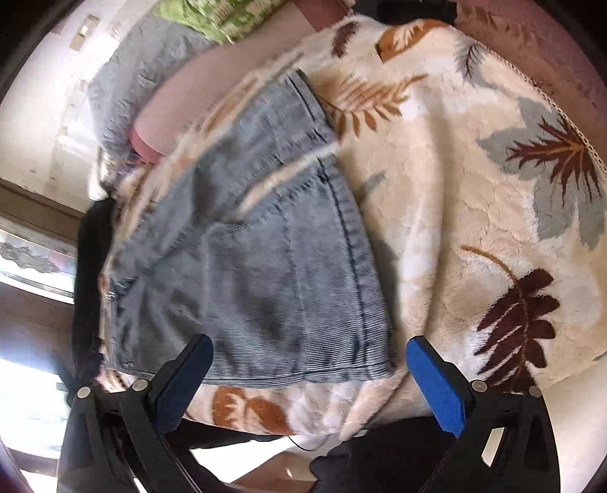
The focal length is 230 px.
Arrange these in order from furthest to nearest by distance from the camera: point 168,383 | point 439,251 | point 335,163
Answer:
point 335,163, point 439,251, point 168,383

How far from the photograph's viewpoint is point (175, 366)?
0.07 meters

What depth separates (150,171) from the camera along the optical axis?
65.4 centimetres

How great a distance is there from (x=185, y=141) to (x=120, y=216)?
47.2 centimetres

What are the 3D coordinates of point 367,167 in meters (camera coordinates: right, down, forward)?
(0.049, -0.081, 0.174)

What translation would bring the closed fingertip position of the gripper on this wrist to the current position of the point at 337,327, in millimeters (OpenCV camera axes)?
(19, 3, 20)

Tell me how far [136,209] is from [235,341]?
25.26 inches

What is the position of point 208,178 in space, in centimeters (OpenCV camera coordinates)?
(-13.8, -12.3, 28.9)

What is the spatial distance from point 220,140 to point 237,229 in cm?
19.3

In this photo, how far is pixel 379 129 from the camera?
180 millimetres

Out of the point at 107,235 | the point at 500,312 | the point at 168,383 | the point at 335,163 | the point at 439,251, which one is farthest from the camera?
the point at 107,235

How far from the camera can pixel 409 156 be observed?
0.517ft

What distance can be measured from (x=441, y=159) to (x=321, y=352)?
0.550 ft

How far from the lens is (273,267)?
0.20 meters

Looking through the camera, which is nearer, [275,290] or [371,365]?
[371,365]

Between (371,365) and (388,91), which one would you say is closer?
(371,365)

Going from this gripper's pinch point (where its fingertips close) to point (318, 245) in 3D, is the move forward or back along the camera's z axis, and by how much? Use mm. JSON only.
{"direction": "forward", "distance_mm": 43}

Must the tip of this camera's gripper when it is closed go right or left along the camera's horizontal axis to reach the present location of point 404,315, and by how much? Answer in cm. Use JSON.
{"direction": "right", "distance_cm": 5.9}

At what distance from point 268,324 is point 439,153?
0.631 feet

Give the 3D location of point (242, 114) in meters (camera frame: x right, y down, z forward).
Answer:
(-0.114, -0.265, 0.335)

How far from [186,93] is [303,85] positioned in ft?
1.61

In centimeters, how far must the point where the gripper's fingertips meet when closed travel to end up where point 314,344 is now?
3.3

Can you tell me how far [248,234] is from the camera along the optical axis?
224mm

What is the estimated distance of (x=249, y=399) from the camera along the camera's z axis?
0.19m

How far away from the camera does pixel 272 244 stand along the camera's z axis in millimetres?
202

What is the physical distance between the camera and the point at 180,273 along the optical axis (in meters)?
0.28

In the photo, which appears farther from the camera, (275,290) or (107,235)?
(107,235)
